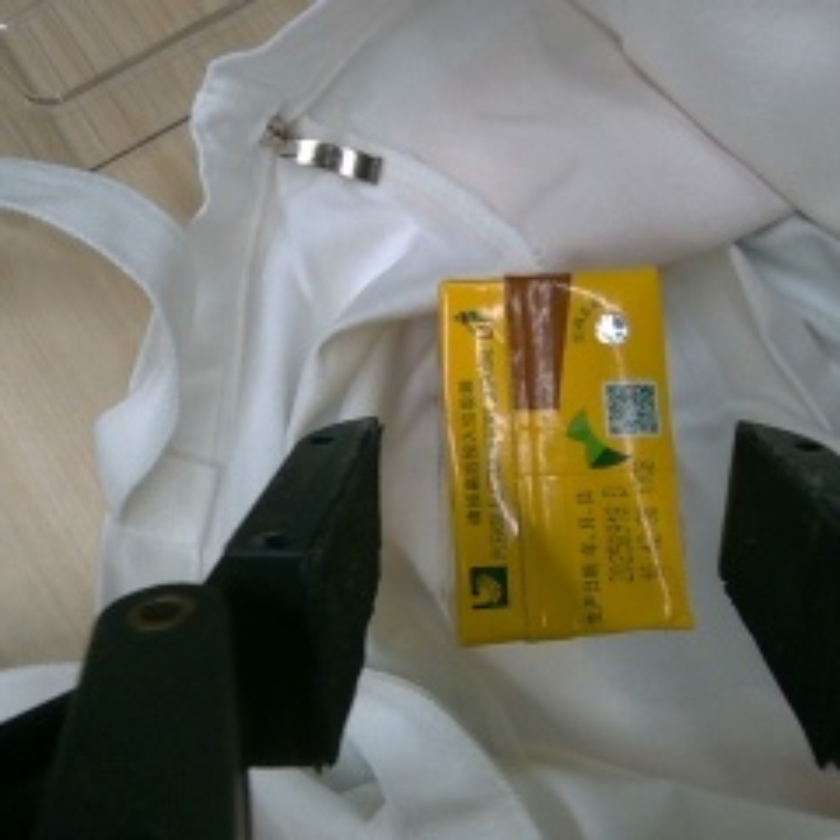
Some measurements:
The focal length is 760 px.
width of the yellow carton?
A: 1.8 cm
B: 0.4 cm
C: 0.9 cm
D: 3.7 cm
D: 3.7 cm
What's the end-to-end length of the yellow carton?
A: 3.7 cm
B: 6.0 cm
B: 6.0 cm
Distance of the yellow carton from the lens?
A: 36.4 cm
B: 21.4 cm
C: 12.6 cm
C: 12.6 cm
